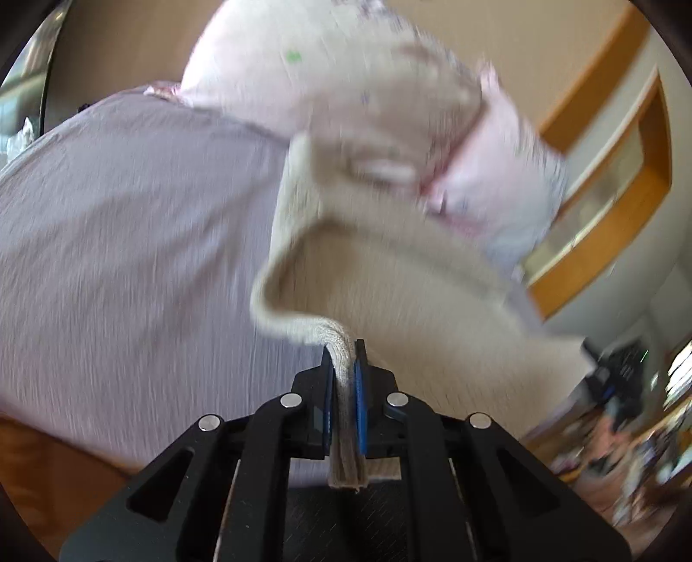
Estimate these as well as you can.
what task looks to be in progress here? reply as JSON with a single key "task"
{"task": "handling a beige cloth item on a bed, possibly folding or spreading it"}
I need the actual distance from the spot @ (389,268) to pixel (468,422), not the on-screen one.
23.6 cm
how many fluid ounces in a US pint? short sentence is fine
A US pint is 16 US fluid ounces.
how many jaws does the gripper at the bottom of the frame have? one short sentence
The gripper has two jaws.
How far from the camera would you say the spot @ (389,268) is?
29.4 cm
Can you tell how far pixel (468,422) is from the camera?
6.5 cm
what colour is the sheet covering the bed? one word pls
Grey
